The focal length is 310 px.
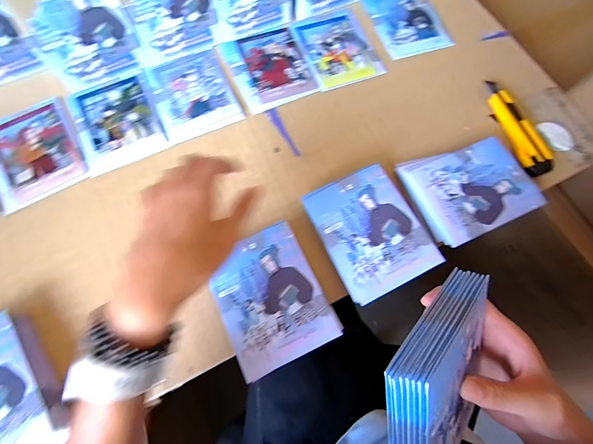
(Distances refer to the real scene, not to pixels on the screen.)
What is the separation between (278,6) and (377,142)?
258mm

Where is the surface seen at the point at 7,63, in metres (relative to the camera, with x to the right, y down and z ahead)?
(-0.398, -0.218, 0.422)

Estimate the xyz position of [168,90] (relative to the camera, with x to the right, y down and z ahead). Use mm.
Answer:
(-186, -191, 446)

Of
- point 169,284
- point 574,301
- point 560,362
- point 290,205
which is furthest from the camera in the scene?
point 560,362

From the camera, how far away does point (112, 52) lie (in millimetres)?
419

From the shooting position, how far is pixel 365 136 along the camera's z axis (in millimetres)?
440

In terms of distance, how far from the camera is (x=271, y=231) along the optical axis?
14.44 inches

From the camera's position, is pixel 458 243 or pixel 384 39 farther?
pixel 384 39

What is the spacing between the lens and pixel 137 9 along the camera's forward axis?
38.4 cm

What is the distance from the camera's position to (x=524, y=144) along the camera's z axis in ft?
1.381

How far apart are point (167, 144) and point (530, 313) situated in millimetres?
759

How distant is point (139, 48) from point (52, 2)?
4.06 inches

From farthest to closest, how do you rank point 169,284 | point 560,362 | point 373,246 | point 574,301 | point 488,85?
point 560,362, point 574,301, point 488,85, point 373,246, point 169,284

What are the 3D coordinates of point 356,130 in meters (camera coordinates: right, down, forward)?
(0.086, -0.131, 0.441)

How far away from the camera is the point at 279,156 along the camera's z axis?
16.82 inches

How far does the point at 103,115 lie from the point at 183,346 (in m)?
0.335

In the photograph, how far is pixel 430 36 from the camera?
485 millimetres

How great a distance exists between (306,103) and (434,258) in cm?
27.5

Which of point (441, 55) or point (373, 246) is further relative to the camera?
point (441, 55)

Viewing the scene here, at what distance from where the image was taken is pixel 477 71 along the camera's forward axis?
47.3cm

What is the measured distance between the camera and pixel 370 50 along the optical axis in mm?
477

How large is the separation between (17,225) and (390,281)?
46.7 centimetres
